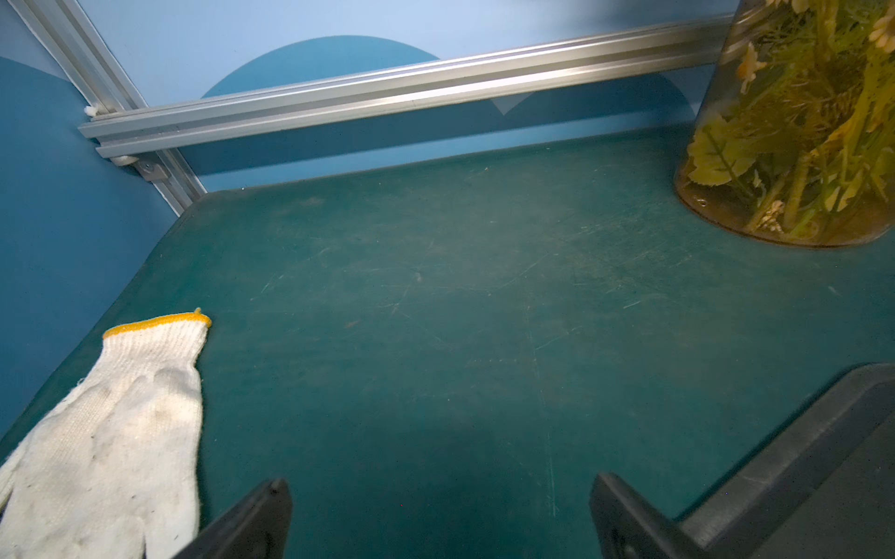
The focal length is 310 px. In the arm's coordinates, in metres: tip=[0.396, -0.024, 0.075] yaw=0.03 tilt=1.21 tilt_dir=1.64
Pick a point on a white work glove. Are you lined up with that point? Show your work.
White work glove: pixel (98, 476)
Where the gripper would land, going straight down: (457, 515)
Offset right in the picture ≈ -0.189 m
Offset up in the picture ≈ 0.019 m
Picture right, in the arm's axes = (cos(yaw), sin(yaw)) = (cos(0.03), sin(0.03)) = (1.000, 0.030)
Picture up, in the arm's axes = (-sin(yaw), cos(yaw)) = (-0.030, 1.000)
Move = offset right × picture right + offset up × picture up = -0.189 × (1.000, 0.030) + 0.019 × (-0.030, 1.000) = (-0.190, 0.013) m
New position = tip + move = (0.396, -0.024) + (-0.190, 0.013) = (0.206, -0.011) m
Distance to move = √((-0.190)² + 0.013²) = 0.190 m
Lined up (within 0.02 m)? 0.190 ≥ 0.02, so no
